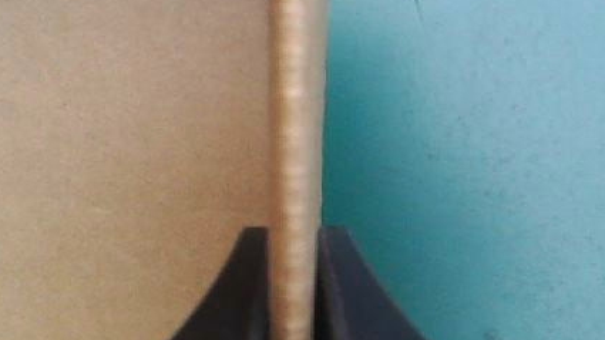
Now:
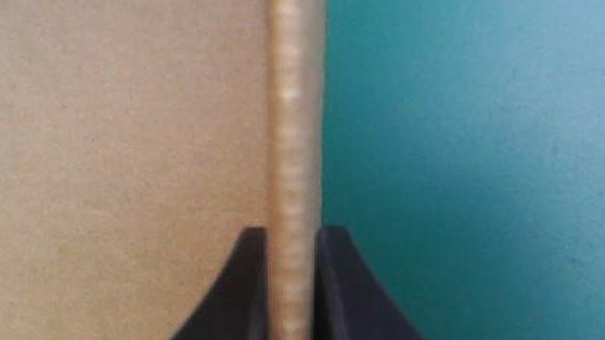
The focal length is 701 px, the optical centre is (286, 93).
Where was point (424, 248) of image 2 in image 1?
hidden
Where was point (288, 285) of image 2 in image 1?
moved
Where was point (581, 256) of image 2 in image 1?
[393, 163]
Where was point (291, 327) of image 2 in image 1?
moved
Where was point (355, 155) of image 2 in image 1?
hidden
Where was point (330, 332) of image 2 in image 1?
on the gripper
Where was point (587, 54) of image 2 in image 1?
out of view
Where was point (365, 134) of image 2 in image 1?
hidden
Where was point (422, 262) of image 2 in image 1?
hidden
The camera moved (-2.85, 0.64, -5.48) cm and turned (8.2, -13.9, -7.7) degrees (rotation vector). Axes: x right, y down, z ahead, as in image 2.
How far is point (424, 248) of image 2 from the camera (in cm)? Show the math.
Same point in image 1: hidden, so can't triangulate
Depth ~ 35.8 cm
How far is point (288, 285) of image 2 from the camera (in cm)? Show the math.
Same point in image 1: it moved, so can't triangulate
Depth ~ 9.1 cm
